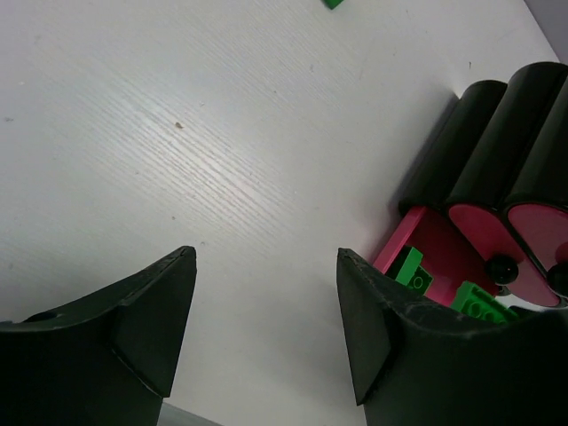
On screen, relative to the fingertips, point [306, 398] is lower.
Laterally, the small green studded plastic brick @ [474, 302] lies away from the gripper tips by 15 cm to the right.
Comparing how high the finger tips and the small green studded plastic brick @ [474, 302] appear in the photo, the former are higher.
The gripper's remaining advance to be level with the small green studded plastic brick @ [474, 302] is 3 cm.
